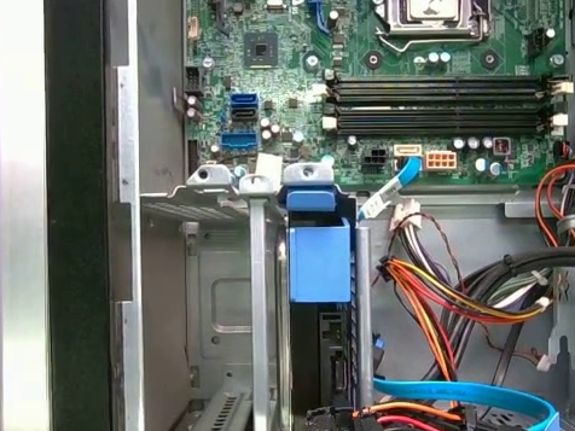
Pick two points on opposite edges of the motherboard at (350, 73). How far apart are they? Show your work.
Actual size ~ 24.6 cm
Edges: (186, 73), (565, 73)
Size in pixels = 565 - 186 = 379 px
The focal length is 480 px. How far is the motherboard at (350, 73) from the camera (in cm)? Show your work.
Depth = focal length * actual size / size in pixels = 480 * 24.6 / 379 = 31.2 cm
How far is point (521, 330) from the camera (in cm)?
32.0
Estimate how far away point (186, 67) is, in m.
0.302
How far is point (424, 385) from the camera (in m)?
0.214
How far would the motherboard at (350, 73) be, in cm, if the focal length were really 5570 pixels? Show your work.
Depth = focal length * actual size / size in pixels = 5570 * 24.6 / 379 = 361.5 cm
